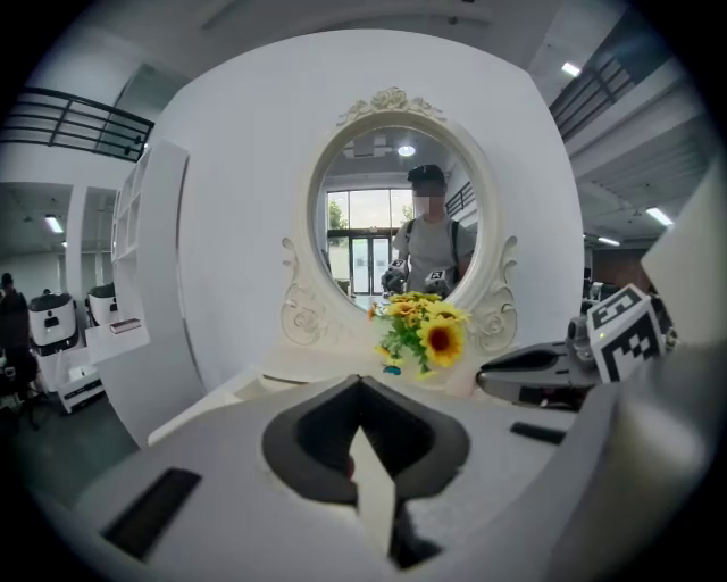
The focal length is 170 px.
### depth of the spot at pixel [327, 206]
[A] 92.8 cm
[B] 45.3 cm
[B]

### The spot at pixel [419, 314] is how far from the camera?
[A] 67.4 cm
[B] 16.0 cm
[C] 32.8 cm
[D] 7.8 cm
[C]

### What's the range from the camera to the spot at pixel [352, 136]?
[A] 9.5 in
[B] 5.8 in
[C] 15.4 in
[C]

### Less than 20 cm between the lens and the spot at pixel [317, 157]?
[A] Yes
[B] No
[B]

